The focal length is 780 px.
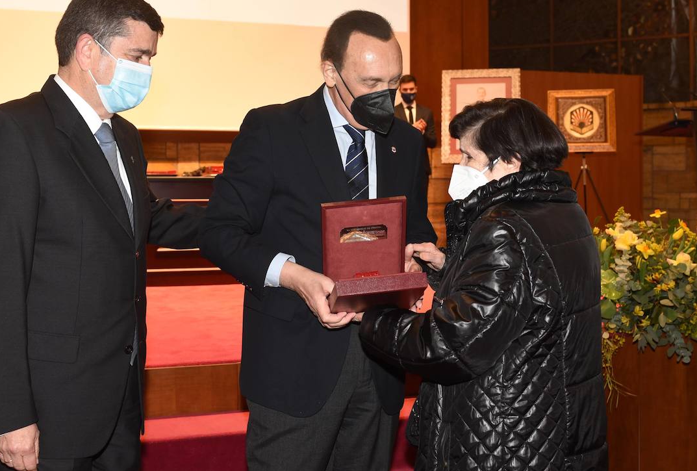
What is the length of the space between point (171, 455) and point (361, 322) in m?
1.43

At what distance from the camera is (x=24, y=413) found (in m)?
1.54

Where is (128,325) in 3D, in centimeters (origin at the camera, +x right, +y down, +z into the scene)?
(-50, 20, 178)

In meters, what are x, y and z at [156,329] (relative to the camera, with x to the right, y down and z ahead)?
(-1.00, 0.49, 4.09)

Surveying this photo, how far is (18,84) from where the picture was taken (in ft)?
20.4

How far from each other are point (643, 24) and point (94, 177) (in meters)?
10.5

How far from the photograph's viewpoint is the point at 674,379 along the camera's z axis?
11.0 ft

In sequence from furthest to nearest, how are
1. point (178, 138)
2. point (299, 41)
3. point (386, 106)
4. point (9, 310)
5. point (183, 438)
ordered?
point (178, 138)
point (299, 41)
point (183, 438)
point (386, 106)
point (9, 310)

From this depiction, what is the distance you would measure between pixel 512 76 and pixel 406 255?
5.41 metres

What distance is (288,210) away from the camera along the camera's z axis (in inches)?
75.5

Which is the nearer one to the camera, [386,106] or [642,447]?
[386,106]

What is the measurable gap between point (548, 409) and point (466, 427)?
0.17 meters

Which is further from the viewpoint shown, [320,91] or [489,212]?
[320,91]

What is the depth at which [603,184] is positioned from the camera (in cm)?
799

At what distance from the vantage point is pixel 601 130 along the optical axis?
25.4ft

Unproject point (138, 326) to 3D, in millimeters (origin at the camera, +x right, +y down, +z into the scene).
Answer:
(-496, 214, 1837)

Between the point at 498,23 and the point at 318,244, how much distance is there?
1050cm

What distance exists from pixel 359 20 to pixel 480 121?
0.38 meters

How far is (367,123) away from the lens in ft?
6.29

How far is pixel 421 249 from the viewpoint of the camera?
2.07m

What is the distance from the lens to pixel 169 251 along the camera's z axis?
6192 mm

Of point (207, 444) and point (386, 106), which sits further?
point (207, 444)

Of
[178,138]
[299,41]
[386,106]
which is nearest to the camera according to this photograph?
[386,106]
